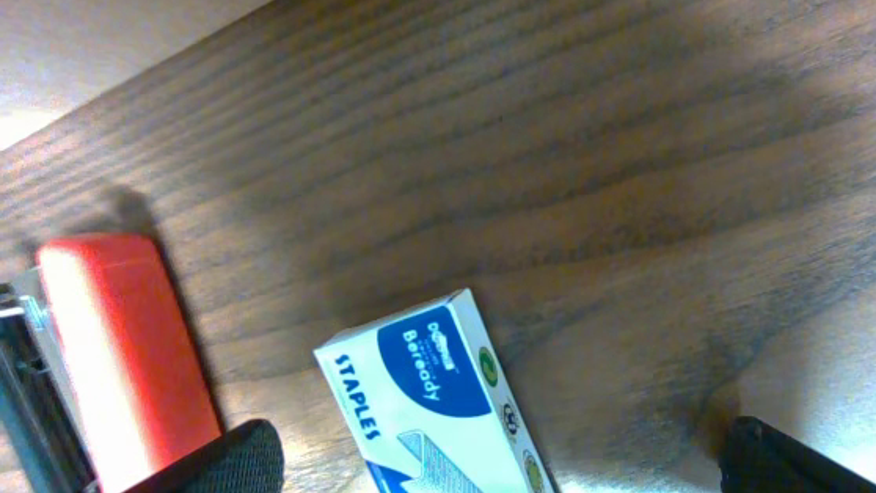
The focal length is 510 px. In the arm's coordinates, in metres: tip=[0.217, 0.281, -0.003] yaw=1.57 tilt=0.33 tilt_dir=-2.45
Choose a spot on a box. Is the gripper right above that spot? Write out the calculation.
Box: pixel (413, 371)
Going straight down, the gripper lands at: (496, 461)
Error right in the picture ≈ -0.014 m
Error up in the picture ≈ 0.018 m
Picture right, in the arm's axes = (cos(yaw), sin(yaw)) = (cos(1.57), sin(1.57)) = (0.001, 1.000)
Picture up, in the arm's axes = (-sin(yaw), cos(yaw)) = (-1.000, 0.001)
Move = error right × picture right + error up × picture up = -0.014 × (0.001, 1.000) + 0.018 × (-1.000, 0.001) = (-0.018, -0.014) m
New position = tip + move = (0.217, 0.281) + (-0.018, -0.014) = (0.199, 0.267) m
Distance to move = √((-0.018)² + (-0.014)²) = 0.023 m
Lined up (within 0.02 m)? 0.023 ≥ 0.02, so no
